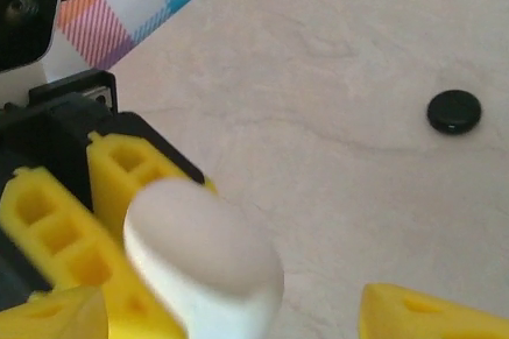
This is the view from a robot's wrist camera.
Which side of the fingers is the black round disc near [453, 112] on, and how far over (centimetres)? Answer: right by 21.7 cm
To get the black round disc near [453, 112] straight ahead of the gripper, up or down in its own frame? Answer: down
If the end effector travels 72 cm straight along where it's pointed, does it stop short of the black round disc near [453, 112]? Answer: no
